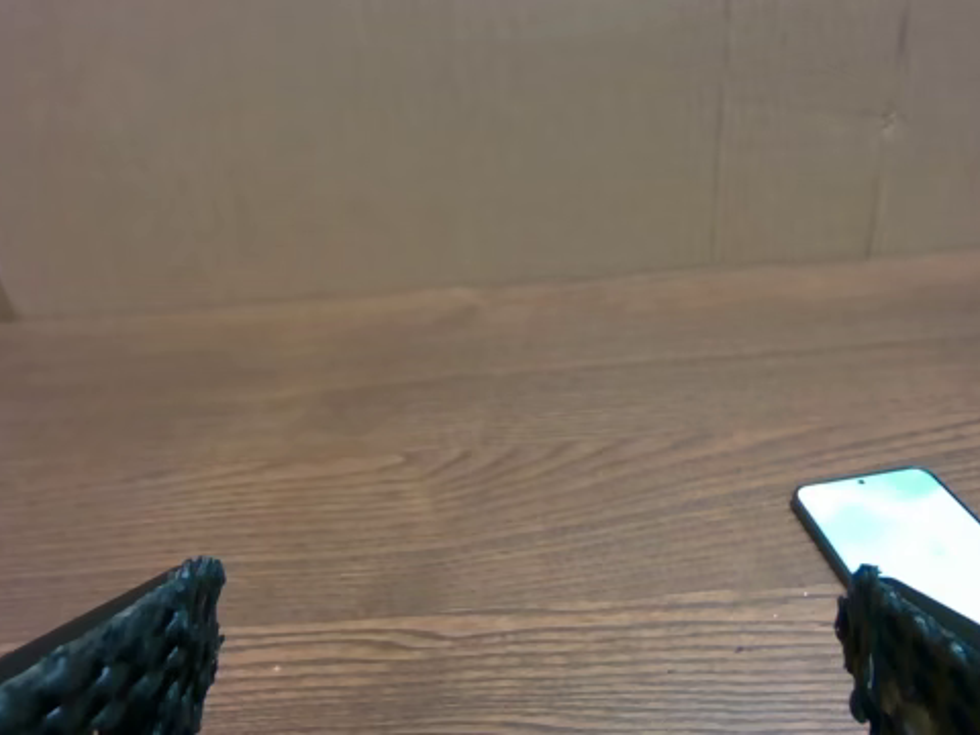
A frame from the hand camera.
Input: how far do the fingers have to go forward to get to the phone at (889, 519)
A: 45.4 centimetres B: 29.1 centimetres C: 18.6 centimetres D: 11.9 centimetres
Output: C
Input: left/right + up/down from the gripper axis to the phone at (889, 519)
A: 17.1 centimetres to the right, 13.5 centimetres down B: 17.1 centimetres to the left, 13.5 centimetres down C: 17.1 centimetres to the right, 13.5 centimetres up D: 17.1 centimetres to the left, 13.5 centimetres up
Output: A
